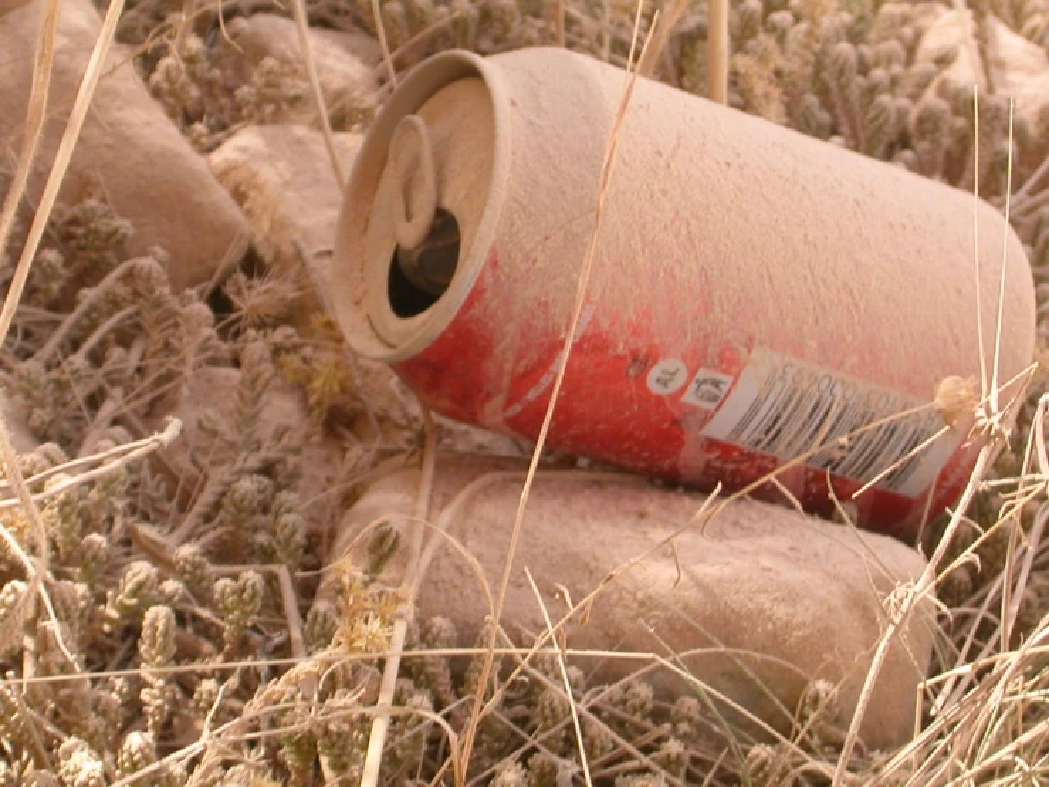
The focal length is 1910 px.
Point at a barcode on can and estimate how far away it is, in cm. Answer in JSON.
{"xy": [833, 422], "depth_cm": 31.2}
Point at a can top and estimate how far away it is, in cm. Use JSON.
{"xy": [419, 209], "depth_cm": 31.1}
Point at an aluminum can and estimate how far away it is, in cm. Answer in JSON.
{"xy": [676, 281], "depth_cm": 30.0}
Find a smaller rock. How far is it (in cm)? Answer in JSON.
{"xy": [672, 597], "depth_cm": 29.7}
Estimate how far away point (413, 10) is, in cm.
41.4
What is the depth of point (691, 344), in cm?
30.1
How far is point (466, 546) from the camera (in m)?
0.309
